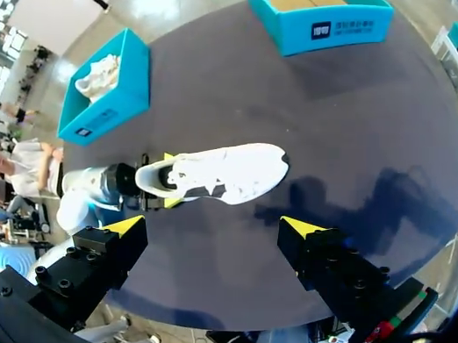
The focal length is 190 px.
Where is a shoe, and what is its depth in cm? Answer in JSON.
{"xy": [223, 176], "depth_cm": 31.3}
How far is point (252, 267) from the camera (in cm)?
32.6
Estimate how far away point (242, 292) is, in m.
0.317
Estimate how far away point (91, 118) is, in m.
0.477
